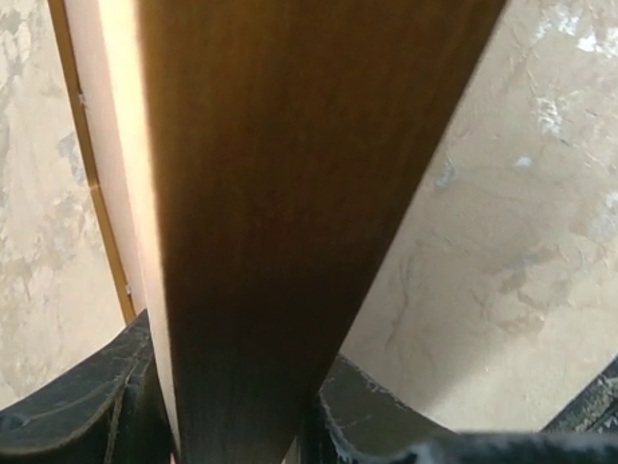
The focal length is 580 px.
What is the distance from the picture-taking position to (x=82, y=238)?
534mm

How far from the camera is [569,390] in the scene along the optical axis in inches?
13.72

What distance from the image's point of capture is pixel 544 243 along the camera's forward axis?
13.94 inches

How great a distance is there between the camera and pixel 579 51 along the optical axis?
13.60 inches

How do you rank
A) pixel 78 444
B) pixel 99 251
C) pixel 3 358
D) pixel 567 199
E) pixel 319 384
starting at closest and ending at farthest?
pixel 78 444, pixel 319 384, pixel 567 199, pixel 99 251, pixel 3 358

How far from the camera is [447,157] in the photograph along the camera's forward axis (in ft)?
1.25

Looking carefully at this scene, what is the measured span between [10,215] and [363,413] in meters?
0.60

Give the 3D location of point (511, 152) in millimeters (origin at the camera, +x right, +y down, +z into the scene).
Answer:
(124, -49, 362)

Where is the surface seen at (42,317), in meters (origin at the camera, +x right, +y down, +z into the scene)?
(-0.268, 0.085, 0.561)

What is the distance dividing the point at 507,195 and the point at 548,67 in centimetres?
8.0

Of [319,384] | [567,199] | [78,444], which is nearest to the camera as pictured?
[78,444]

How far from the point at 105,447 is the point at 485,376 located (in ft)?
1.11

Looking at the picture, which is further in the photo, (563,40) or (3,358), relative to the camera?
(3,358)

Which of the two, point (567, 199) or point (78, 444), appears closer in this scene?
point (78, 444)

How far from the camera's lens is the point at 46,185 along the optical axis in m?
0.56

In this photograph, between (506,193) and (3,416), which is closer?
(3,416)

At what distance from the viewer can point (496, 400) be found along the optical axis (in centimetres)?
36.6

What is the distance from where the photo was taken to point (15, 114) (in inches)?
23.01

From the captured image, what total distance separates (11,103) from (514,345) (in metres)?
0.54

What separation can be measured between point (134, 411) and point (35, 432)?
0.02 meters

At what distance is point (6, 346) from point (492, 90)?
1.737 ft

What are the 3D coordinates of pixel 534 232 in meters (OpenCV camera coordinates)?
(0.135, 0.000, 0.357)

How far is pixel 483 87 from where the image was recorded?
370 millimetres
